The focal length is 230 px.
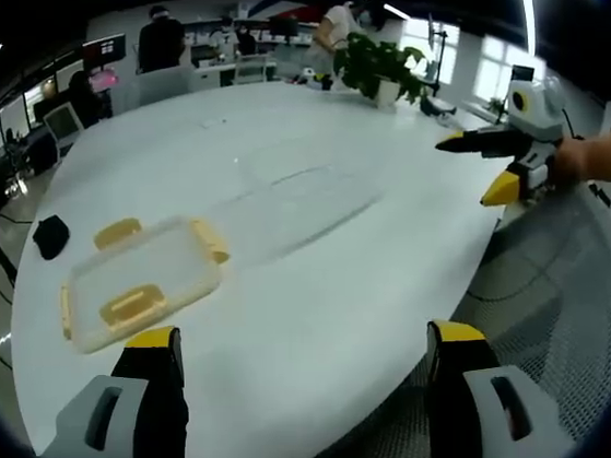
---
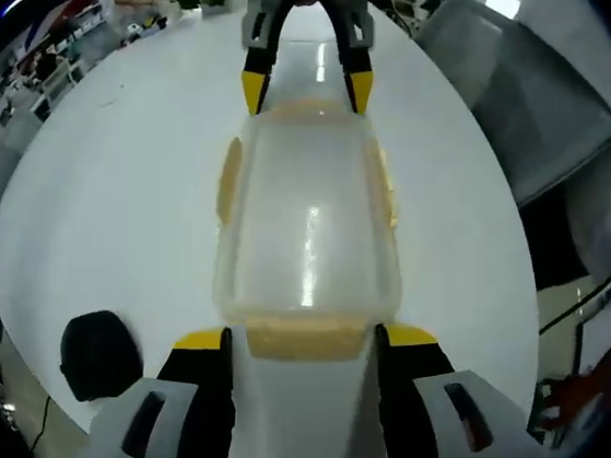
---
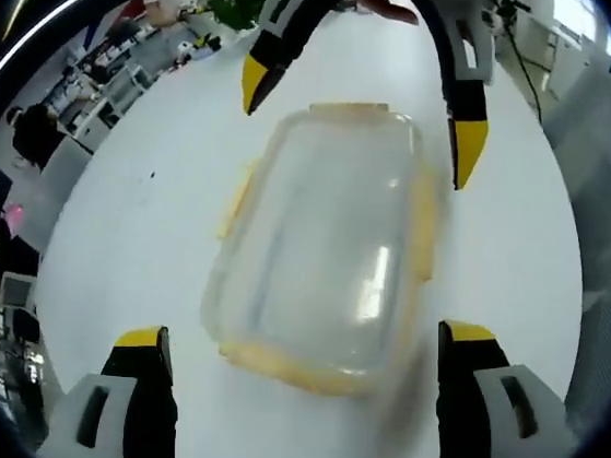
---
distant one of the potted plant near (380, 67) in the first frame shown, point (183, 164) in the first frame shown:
potted plant near (380, 67) in the first frame shown
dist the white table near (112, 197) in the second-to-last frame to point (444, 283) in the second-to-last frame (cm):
29
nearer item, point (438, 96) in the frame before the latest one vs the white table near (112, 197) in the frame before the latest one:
white table near (112, 197) in the frame before the latest one
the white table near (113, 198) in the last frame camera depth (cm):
34
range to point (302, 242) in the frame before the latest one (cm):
15
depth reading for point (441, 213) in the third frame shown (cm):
18
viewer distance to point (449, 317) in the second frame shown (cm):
12
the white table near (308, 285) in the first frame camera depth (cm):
20
